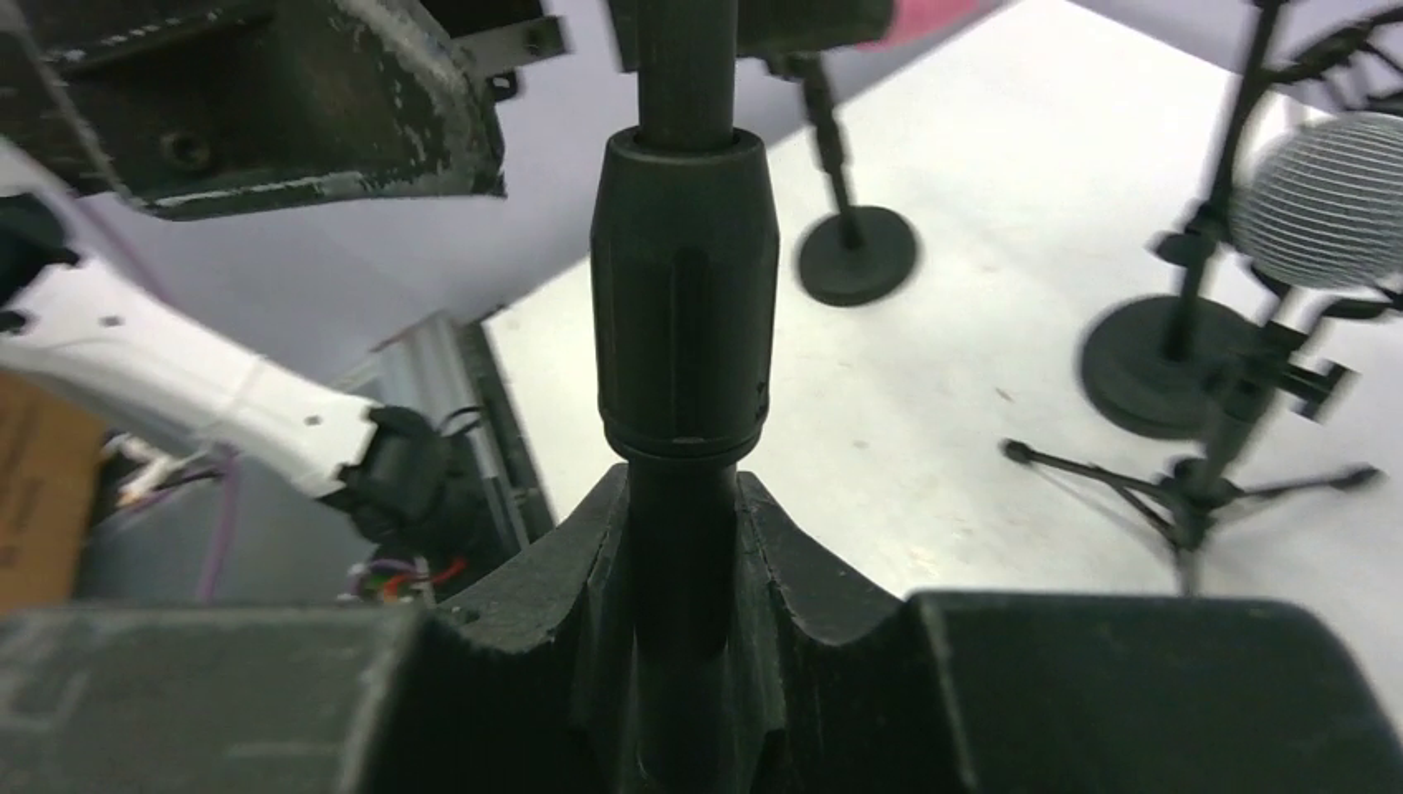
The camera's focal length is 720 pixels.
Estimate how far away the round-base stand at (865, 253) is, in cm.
62.0
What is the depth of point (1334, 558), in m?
0.402
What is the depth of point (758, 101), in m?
0.790
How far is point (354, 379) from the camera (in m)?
0.792
